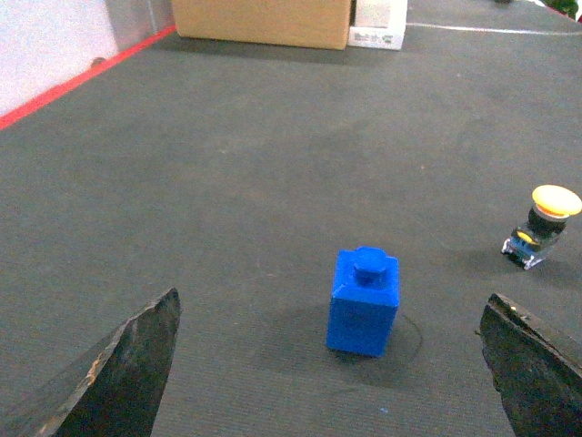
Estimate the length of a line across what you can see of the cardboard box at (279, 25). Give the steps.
Physical size ≈ 45.7 cm
Edge pixels: (175, 25), (348, 25)
Apparent size = 348 − 175 = 173 px
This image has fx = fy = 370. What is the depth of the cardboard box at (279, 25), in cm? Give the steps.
Distance = focal length × physical size ÷ apparent size = 370 × 45.7 ÷ 173 = 97.7 cm
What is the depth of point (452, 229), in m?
0.413
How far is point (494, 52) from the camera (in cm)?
97.8
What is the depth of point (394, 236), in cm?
40.4
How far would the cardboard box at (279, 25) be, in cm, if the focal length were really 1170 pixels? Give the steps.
Distance = focal length × physical size ÷ apparent size = 1170 × 45.7 ÷ 173 = 309.1 cm
